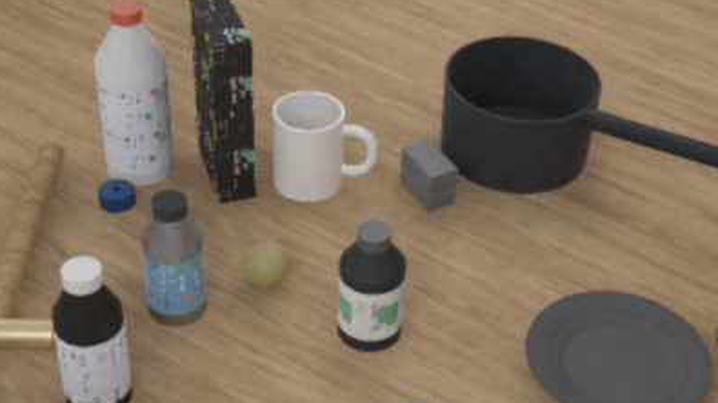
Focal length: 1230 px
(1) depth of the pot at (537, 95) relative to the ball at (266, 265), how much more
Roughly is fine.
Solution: 0.26m.
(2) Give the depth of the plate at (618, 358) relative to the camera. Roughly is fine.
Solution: 1.11m.
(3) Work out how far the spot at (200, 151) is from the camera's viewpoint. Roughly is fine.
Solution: 1.33m.
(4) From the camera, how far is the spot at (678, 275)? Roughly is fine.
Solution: 1.21m.
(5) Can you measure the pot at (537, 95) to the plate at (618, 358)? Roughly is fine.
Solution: 0.40m.
